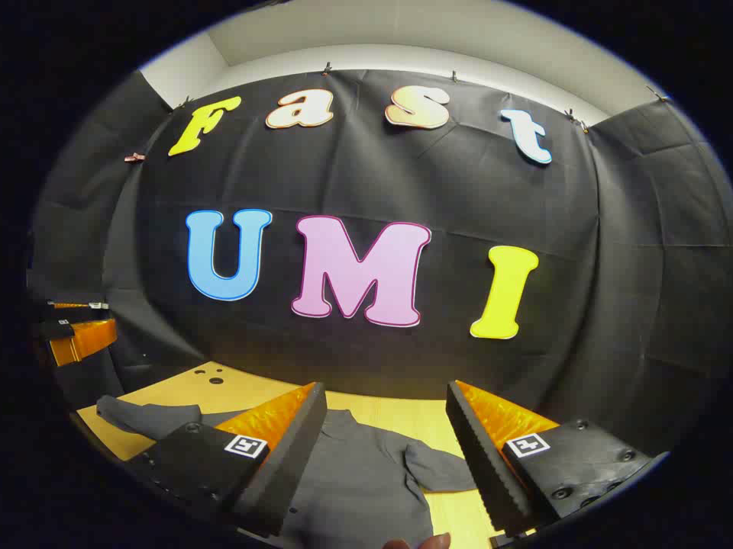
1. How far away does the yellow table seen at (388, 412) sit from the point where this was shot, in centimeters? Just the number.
63.3
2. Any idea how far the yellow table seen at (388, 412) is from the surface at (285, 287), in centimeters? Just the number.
52.0
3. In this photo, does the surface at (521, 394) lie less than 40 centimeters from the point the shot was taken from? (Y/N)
N
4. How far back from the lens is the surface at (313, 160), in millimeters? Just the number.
642
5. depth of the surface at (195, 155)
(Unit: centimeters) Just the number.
62.1
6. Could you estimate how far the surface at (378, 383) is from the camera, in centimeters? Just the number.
71.0
